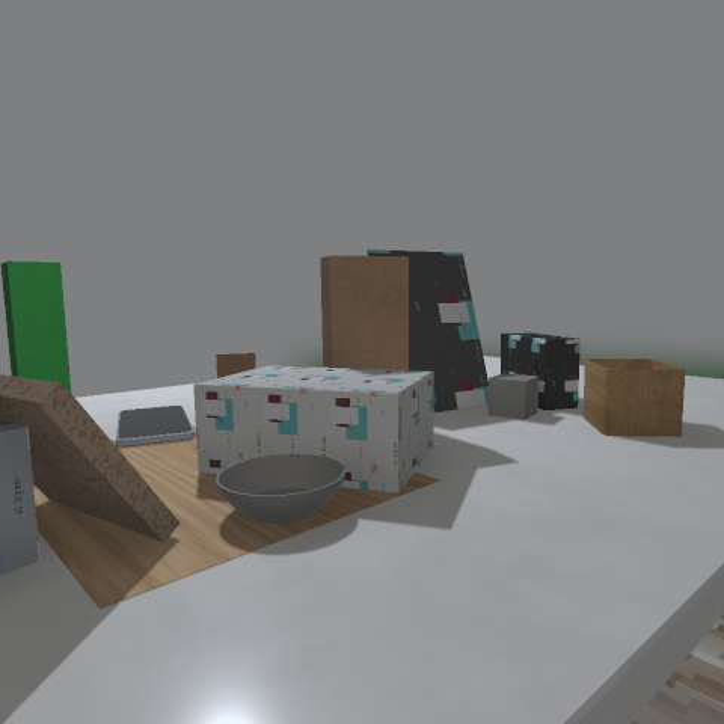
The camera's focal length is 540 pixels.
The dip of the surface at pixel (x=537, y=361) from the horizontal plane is 90°.
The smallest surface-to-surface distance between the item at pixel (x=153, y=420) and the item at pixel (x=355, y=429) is 7cm.
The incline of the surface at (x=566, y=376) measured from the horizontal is 90°.
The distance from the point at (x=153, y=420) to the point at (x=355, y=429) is 31cm.
